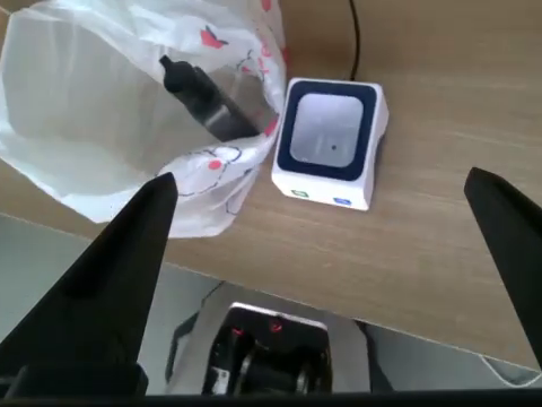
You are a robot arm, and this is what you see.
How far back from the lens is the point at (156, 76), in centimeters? 48.2 cm
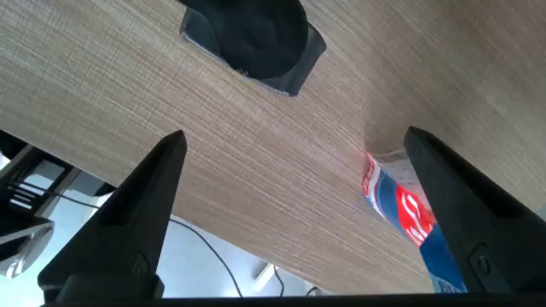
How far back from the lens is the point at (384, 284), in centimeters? 33.6 cm
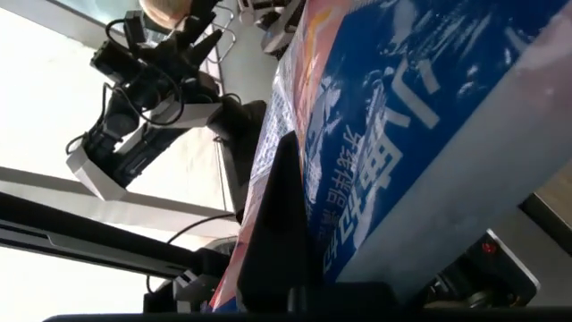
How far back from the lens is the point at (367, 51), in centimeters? 6.3 cm
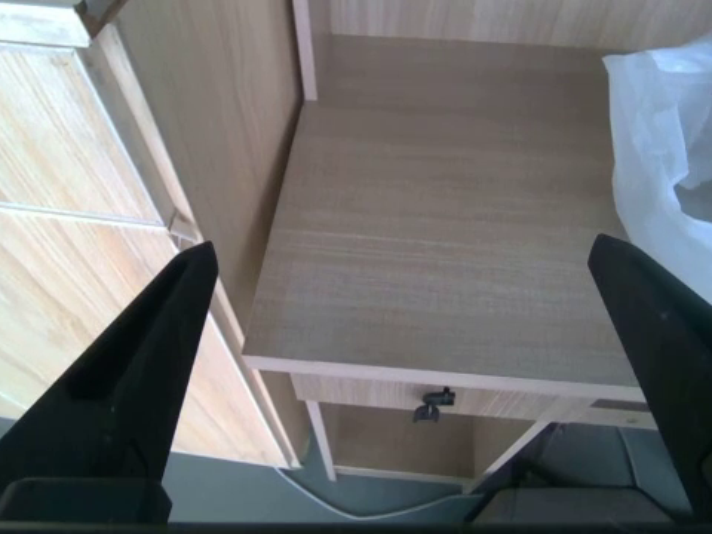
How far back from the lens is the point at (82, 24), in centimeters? 20.9 cm
